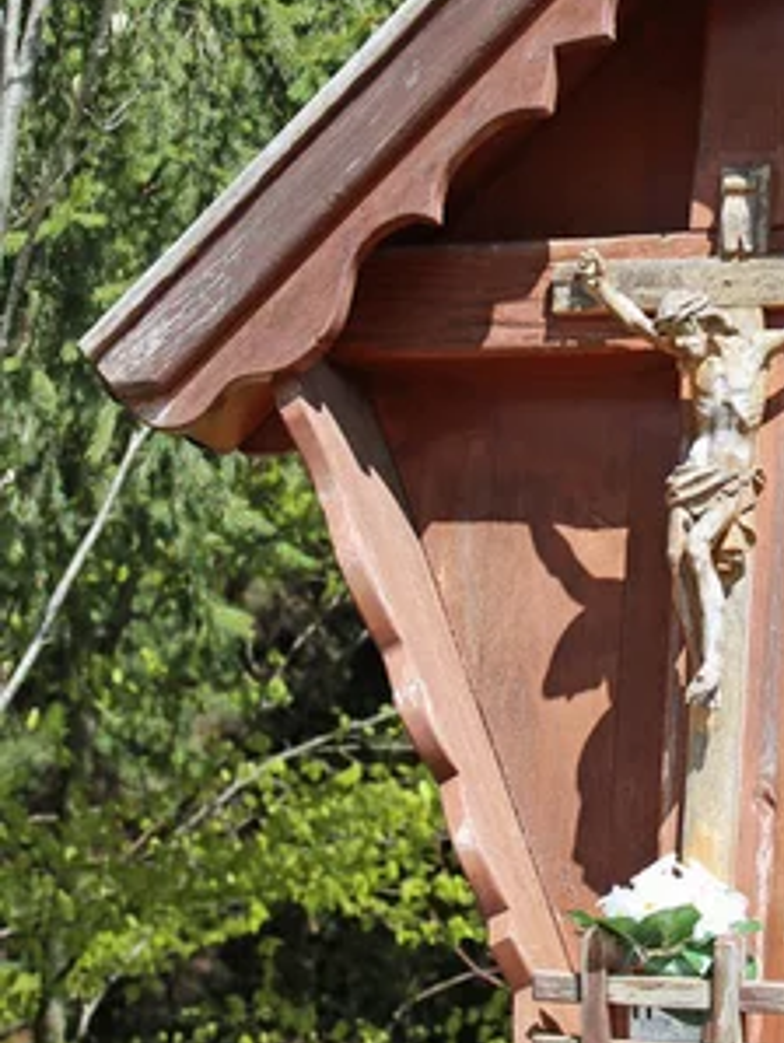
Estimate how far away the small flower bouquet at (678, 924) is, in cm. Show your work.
Edges: (576, 922), (758, 922)
Physical size ≈ 23.3 cm
Apparent size = 758 - 576 = 182 px
Focal length ≈ 5840 px
Distance = focal length * physical size / apparent size = 5840 * 23.3 / 182 = 747.6 cm
